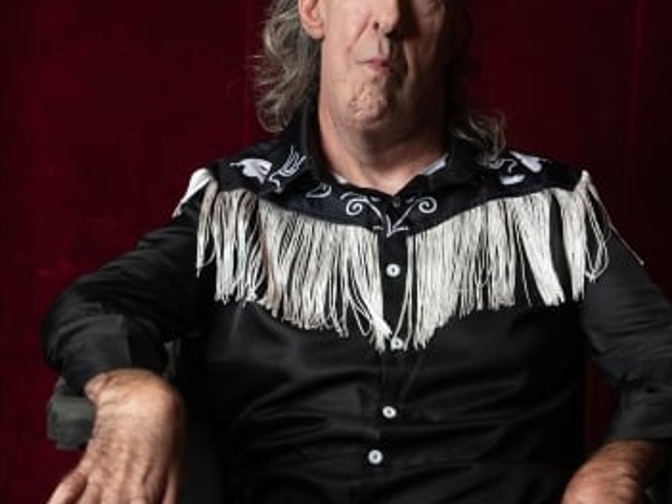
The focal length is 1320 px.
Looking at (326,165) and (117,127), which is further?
(117,127)

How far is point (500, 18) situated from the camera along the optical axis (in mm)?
2341

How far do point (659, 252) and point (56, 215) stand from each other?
109 centimetres

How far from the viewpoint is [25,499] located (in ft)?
7.84

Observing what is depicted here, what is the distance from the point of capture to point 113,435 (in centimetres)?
134

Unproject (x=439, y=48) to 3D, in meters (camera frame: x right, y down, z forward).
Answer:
(0.14, -0.27, 1.73)

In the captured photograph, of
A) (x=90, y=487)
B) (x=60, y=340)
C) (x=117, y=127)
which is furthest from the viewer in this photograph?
(x=117, y=127)

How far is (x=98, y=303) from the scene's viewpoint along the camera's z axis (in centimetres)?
156

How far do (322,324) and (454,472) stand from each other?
246mm

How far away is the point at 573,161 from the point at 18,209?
1.00 m

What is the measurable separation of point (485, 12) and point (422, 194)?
720mm

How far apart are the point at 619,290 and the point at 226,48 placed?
38.0 inches

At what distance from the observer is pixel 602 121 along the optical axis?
2368 millimetres

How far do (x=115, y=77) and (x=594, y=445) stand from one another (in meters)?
1.09

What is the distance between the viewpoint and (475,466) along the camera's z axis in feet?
5.31

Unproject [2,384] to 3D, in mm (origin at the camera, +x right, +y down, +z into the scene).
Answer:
(-599, 237, 2371)

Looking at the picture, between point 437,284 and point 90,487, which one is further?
point 437,284

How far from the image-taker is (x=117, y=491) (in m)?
1.30

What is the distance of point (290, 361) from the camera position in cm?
166

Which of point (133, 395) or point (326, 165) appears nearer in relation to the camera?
point (133, 395)

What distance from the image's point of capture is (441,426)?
162 centimetres

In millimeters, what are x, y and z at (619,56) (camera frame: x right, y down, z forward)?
(507, -350, 2359)

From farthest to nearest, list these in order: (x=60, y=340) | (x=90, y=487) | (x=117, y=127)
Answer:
(x=117, y=127)
(x=60, y=340)
(x=90, y=487)
